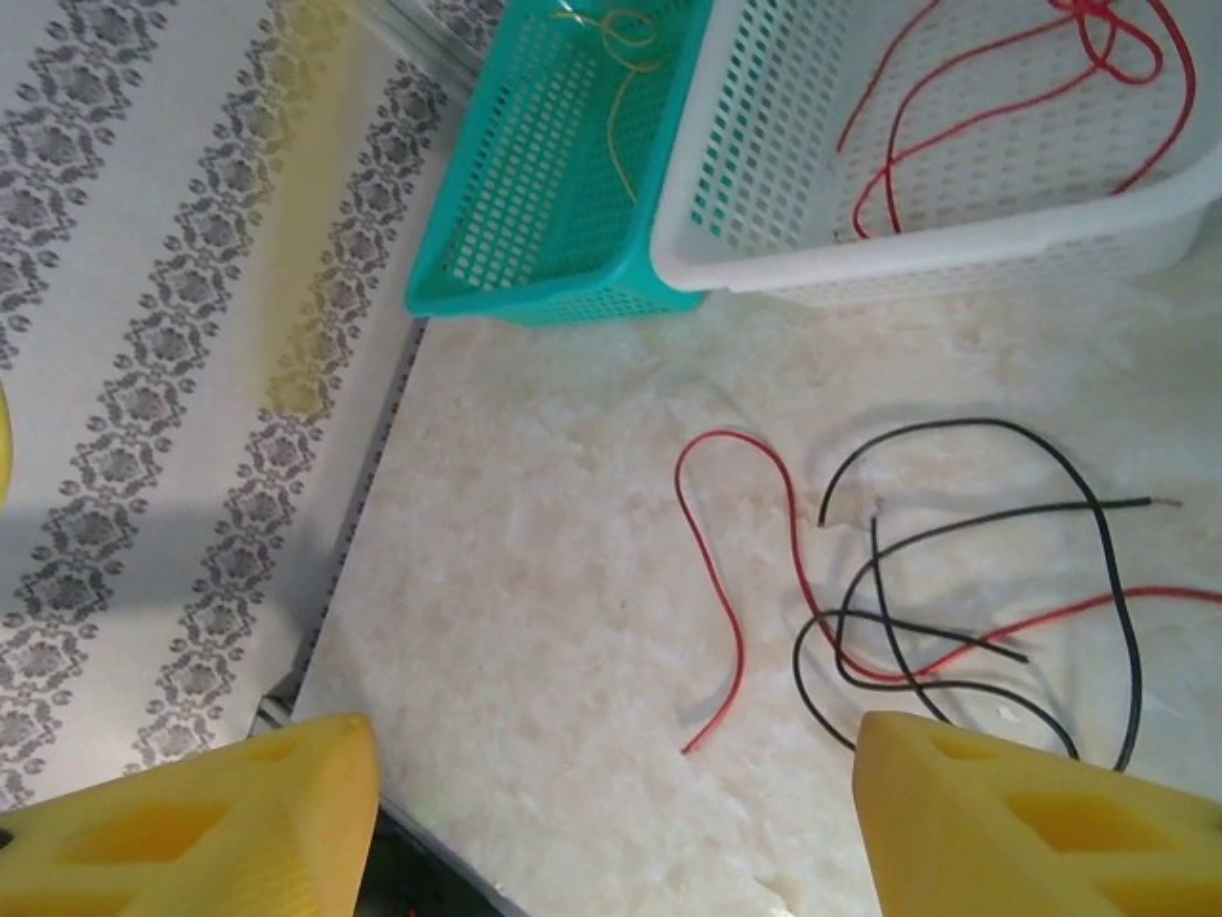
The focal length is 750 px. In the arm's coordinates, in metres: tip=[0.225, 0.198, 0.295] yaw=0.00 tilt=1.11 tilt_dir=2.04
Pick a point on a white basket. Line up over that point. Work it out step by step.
White basket: at (1016, 191)
Spot straight below the gripper: (1122, 813)
Offset right in the image: about 0.035 m (as if seen from straight overhead; perspective puts the point's pixel left of the landing spot)
Offset up in the image: about 0.289 m
Image right, in the arm's axes = (cos(yaw), sin(yaw)) = (cos(0.00), sin(0.00)) = (1.000, 0.000)
Image up, in the arm's axes = (-sin(yaw), cos(yaw)) = (0.000, 1.000)
Move = offset right * image right + offset up * image up = 0.035 * (1.000, 0.000) + 0.289 * (0.000, 1.000) = (0.035, 0.289) m
Target = tip + move = (0.225, 0.198) + (0.035, 0.289) = (0.260, 0.487) m
Length of the move = sqrt(0.035^2 + 0.289^2) = 0.291 m
Lined up before moving (within 0.02 m)? 0.291 >= 0.02, so no
